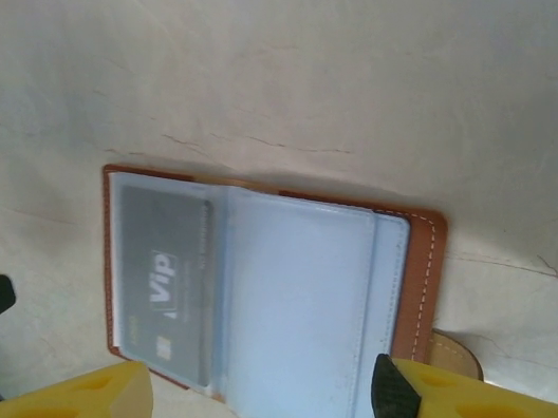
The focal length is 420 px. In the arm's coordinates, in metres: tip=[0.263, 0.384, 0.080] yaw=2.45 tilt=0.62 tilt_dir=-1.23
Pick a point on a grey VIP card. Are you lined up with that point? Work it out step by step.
Grey VIP card: pixel (167, 242)
Spot straight below the gripper: (351, 305)
Offset right in the picture ≈ -0.083 m
Offset up in the picture ≈ 0.013 m
Picture right, in the arm's axes = (cos(yaw), sin(yaw)) = (cos(2.45), sin(2.45)) = (-0.770, 0.638)
Picture up, in the arm's axes = (-sin(yaw), cos(yaw)) = (-0.638, -0.770)
Move = offset right * picture right + offset up * picture up = -0.083 * (-0.770, 0.638) + 0.013 * (-0.638, -0.770) = (0.056, -0.063) m
Target = tip + move = (0.263, 0.384) + (0.056, -0.063) = (0.319, 0.321) m
Distance to move = sqrt(0.056^2 + (-0.063)^2) = 0.084 m
Lined up (within 0.02 m)? 0.084 >= 0.02, so no
